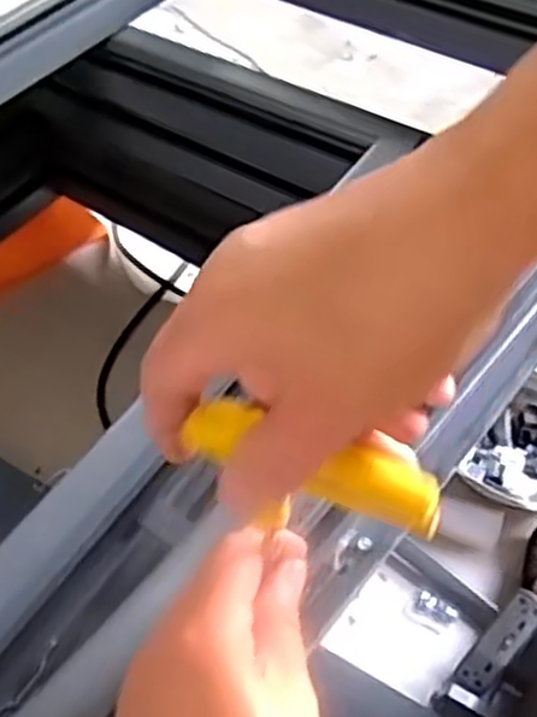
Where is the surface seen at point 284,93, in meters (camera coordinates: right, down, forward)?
(0.014, -0.244, 0.804)

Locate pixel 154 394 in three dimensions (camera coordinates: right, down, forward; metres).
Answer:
(-0.036, 0.011, 0.276)

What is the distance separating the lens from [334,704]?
2.405ft

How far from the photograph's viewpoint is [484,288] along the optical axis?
228 millimetres

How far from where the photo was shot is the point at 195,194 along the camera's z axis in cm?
99.2

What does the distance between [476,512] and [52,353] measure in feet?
1.771

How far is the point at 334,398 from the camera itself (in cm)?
24.2

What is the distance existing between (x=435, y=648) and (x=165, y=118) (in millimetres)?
587

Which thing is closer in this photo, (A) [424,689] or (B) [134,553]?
(B) [134,553]

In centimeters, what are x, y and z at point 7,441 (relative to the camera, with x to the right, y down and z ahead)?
(-32.6, 10.4, 106.5)

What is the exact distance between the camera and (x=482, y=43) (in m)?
0.781

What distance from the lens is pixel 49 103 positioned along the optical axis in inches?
39.27

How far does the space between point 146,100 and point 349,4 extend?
0.224 m

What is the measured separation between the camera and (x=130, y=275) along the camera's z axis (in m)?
1.131

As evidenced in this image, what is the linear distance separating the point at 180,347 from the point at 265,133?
2.079ft

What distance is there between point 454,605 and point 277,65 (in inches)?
39.86

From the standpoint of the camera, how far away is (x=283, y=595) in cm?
34.1

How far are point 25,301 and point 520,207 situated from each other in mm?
948

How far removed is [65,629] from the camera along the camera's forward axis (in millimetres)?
521
